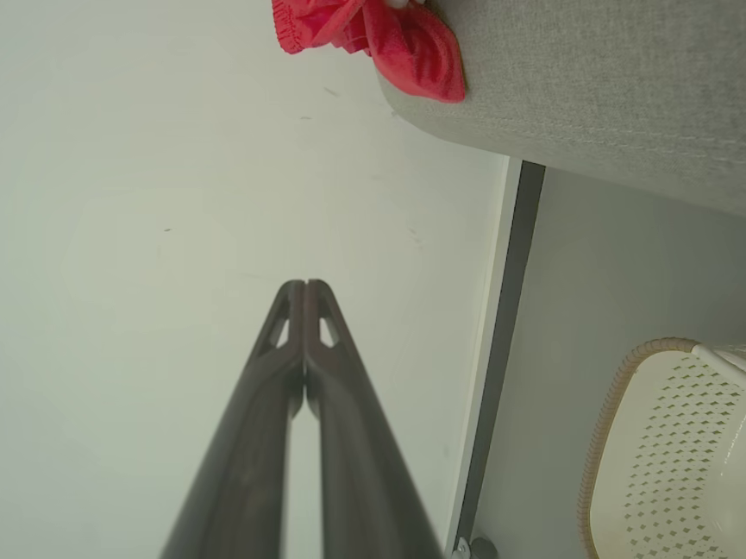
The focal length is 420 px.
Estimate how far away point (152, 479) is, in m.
0.828
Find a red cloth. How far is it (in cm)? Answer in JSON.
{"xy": [331, 9], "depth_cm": 21.5}
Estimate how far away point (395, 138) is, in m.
0.604
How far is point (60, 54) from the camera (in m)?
0.506
